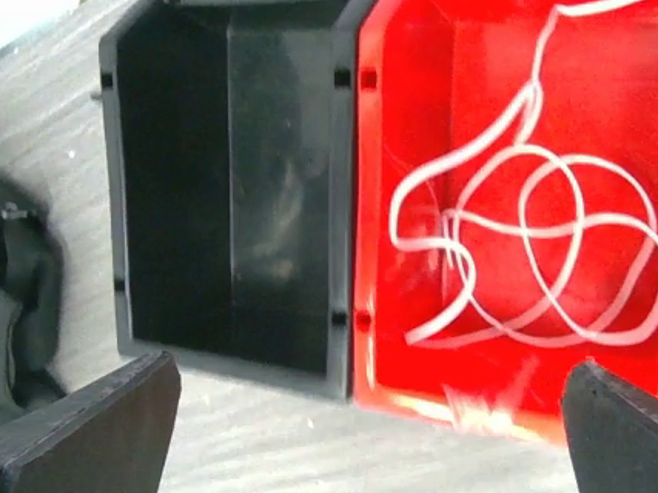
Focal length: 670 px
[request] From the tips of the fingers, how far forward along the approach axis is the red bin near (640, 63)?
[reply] ~16.1 centimeters.
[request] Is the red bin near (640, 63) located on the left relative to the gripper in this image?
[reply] No.
